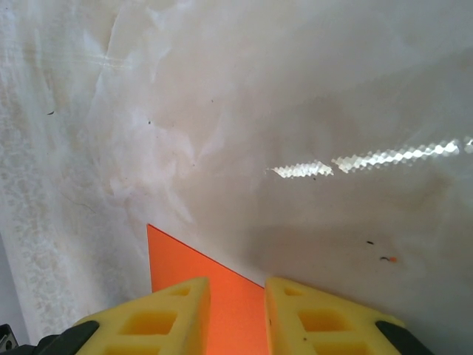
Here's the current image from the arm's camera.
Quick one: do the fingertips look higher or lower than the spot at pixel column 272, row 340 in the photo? Higher.
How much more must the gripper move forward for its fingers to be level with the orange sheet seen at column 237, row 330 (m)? ~0.006 m.
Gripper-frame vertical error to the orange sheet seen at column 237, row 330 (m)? Down 0.027 m.
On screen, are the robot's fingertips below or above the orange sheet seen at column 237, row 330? Above.
